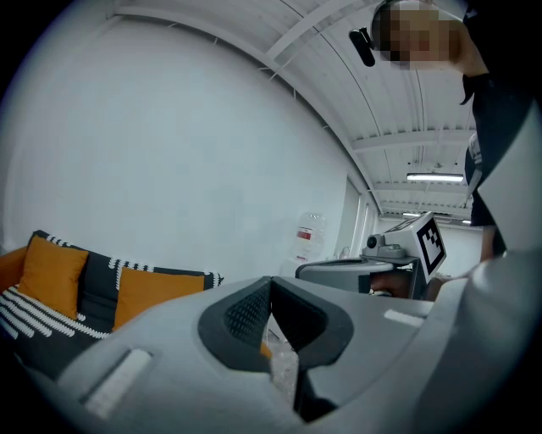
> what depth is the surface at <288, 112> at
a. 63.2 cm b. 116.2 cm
b.
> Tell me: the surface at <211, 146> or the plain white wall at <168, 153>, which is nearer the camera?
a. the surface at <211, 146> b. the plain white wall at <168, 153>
b.
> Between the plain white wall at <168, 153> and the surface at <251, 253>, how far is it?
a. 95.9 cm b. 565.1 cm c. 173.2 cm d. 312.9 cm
a.
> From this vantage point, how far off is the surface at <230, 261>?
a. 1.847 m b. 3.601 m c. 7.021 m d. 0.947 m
d.
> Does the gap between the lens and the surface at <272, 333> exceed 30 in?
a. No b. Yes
b.
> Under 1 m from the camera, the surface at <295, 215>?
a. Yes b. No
b.
